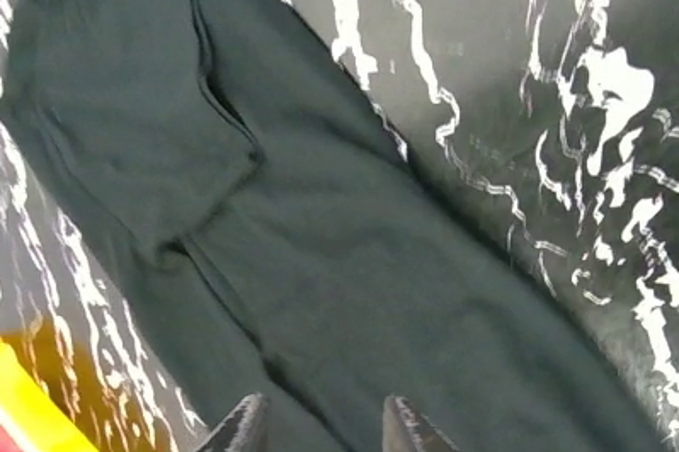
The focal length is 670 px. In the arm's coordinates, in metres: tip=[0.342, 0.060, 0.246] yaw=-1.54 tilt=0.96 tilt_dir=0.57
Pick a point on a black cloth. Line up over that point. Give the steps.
Black cloth: pixel (227, 170)
Going straight down, the gripper lands at: (600, 323)
Error right in the image ~ -0.253 m
Error up in the image ~ 0.097 m
Image right, in the arm's axes = (cos(yaw), sin(yaw)) = (cos(-1.54), sin(-1.54)) = (0.031, -1.000)
Image up, in the arm's axes = (-sin(yaw), cos(yaw)) = (1.000, 0.031)
Move = error right * image right + error up * image up = -0.253 * (0.031, -1.000) + 0.097 * (1.000, 0.031) = (0.089, 0.256) m
New position = tip + move = (0.342, 0.060) + (0.089, 0.256) = (0.431, 0.316) m
Length of the move = sqrt(0.089**2 + 0.256**2) = 0.271 m
Lined up already (within 0.02 m)? 0.271 >= 0.02, so no
